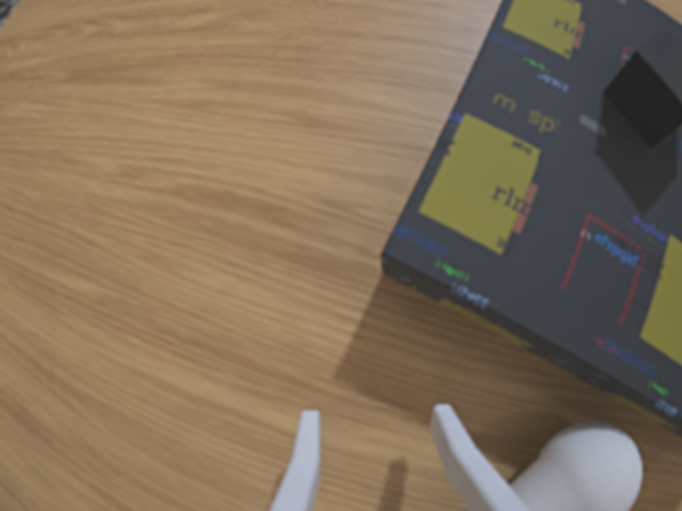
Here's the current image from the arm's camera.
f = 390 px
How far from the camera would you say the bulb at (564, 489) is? 0.093m.
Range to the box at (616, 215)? Maybe 0.100m.
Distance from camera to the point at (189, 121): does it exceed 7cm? Yep.
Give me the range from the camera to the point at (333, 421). That's 0.139m.
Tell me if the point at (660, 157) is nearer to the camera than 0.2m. Yep.
